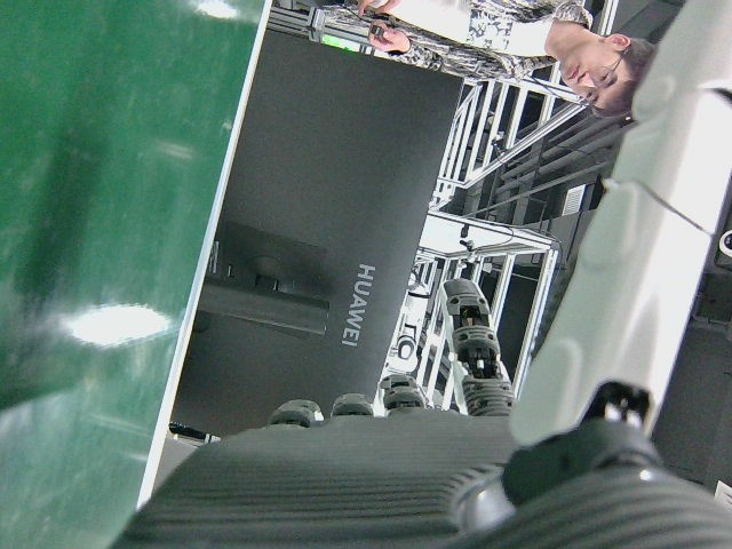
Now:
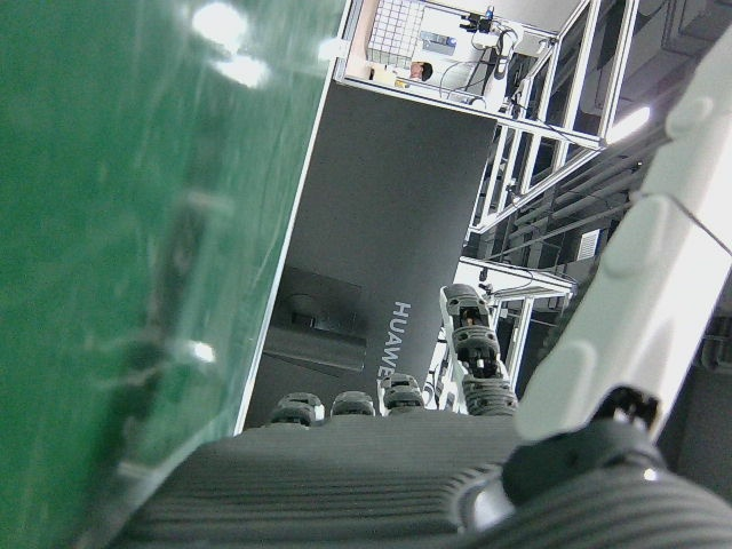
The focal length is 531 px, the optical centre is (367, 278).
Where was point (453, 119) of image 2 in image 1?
[416, 75]
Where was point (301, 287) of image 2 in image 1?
[263, 249]
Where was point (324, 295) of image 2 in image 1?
[287, 257]
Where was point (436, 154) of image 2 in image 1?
[399, 112]
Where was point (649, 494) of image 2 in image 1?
on the gripper
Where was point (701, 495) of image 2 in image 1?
on the gripper
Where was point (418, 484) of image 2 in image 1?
on the gripper
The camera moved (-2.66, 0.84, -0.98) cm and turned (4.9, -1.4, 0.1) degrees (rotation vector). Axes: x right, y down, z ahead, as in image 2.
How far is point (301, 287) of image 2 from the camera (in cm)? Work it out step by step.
Same point in image 1: (263, 249)
Lens distortion: small
Without the rotation = (263, 249) rotated by (-4.9, 1.4, -0.1) degrees = (277, 295)
Parallax in x = 277 − 301 = -24 px
Pixels from centre = 277 − 367 = -90 px
Depth = (focal length × move right − pixels from centre × move ahead) ÷ parallax = (531 × (-2.66) − (-90) × (-0.98)) ÷ (-24) = (-1412.46 − 88.2) ÷ (-24) = -1500.66 ÷ (-24) = 62.5 cm
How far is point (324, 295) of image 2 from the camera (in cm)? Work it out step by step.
Same point in image 1: (287, 257)
Lens distortion: small
Without the rotation = (287, 257) rotated by (-4.9, 1.4, -0.1) degrees = (300, 303)
Parallax in x = 300 − 324 = -24 px
Pixels from centre = 300 − 367 = -67 px
Depth = (focal length × move right − pixels from centre × move ahead) ÷ parallax = (531 × (-2.66) − (-67) × (-0.98)) ÷ (-24) = (-1412.46 − 65.66) ÷ (-24) = -1478.12 ÷ (-24) = 61.6 cm
